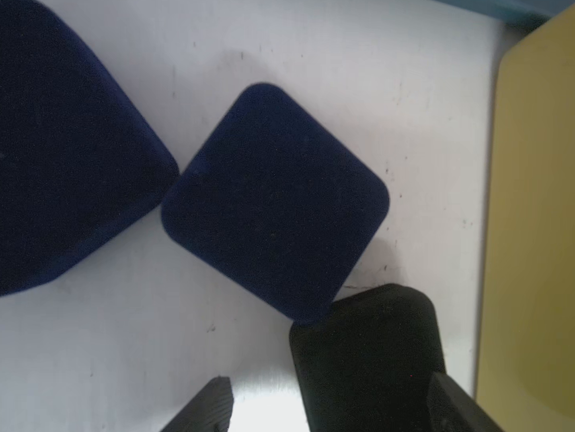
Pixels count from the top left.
Comparing how far the point at <545, 20> and the point at <205, 185> are from the camera, the farther is the point at <545, 20>.
From the viewpoint of this photo, the point at <369, 100> is 113 mm away.
Between the point at <126, 203> and the point at <406, 230>, the one that comes first in depth is the point at <126, 203>.
Between the point at <205, 185> and the point at <69, 231>, the distance is 39 mm.
